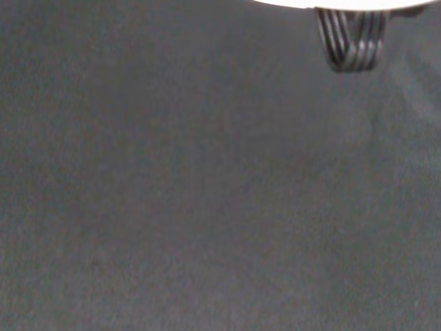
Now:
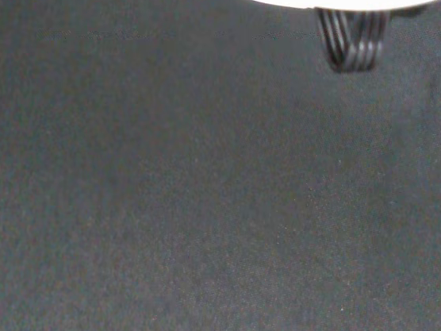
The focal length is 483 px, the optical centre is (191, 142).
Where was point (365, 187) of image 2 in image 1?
[316, 216]
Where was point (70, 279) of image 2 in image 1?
[41, 309]
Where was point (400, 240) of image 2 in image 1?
[351, 265]
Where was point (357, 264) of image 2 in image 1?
[311, 289]
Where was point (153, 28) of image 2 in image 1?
[119, 73]
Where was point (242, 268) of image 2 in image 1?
[203, 295]
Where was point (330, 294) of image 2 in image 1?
[287, 318]
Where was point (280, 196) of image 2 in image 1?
[238, 226]
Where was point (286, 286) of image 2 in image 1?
[245, 312]
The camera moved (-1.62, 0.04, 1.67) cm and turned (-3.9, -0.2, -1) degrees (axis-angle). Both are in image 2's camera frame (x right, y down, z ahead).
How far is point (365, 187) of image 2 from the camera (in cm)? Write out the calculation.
Match in image 1: (316, 216)
Lens distortion: small
With the camera's turn undone = (316, 216) rotated by (3.9, 0.2, 1) degrees = (316, 185)
Parallax in x = 316 - 365 = -49 px
Pixels from centre = 316 - 191 = 125 px
Depth = (focal length × move right - pixels from centre × move ahead) / parallax = (483 × (-1.62) - 125 × 1.67) / (-49) = (-782.46 - 208.75) / (-49) = -991.21 / (-49) = 20.2 cm
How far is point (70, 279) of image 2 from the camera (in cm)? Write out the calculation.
Match in image 1: (41, 309)
Lens distortion: small
With the camera's turn undone = (41, 309) rotated by (3.9, 0.2, 1) degrees = (43, 270)
Parallax in x = 43 - 70 = -27 px
Pixels from centre = 43 - 191 = -148 px
Depth = (focal length × move right - pixels from centre × move ahead) / parallax = (483 × (-1.62) - (-148) × 1.67) / (-27) = (-782.46 - (-247.16)) / (-27) = -535.3 / (-27) = 19.8 cm
